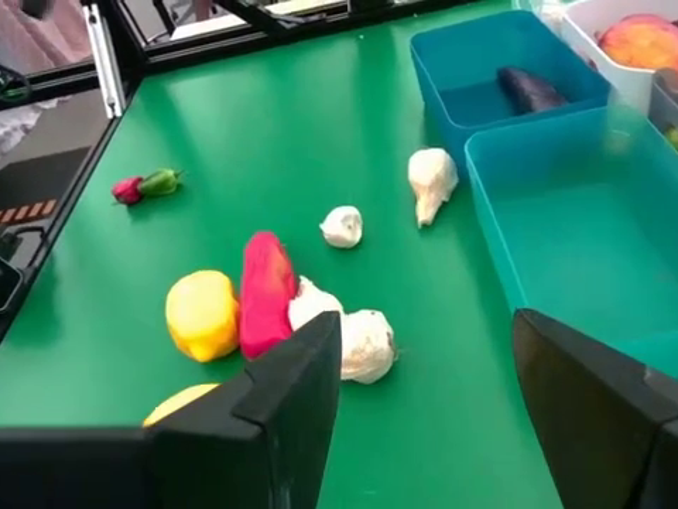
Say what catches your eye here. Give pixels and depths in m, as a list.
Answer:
- table (424, 410): 0.268 m
- eggplant (534, 89): 0.409 m

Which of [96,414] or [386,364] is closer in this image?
[386,364]

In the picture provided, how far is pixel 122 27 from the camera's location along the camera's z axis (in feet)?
2.27

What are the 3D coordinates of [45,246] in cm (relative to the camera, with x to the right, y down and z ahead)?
(-28.7, -0.8, 47.7)

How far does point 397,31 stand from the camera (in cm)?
63.9

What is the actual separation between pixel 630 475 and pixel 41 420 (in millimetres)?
377

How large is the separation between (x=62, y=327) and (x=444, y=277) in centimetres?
31.0

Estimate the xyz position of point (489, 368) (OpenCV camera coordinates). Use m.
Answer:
(0.093, 0.070, 0.275)

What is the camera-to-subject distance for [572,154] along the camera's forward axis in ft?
1.11

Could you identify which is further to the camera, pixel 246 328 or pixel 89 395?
pixel 89 395

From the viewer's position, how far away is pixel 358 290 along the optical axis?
0.34m

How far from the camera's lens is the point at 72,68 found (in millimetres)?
773

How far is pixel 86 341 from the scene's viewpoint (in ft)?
1.23

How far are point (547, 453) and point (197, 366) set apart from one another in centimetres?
28.6

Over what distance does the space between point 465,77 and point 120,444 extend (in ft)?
1.72

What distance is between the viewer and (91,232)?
47.6 cm

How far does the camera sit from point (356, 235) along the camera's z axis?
37.1cm

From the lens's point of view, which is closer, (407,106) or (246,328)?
(246,328)
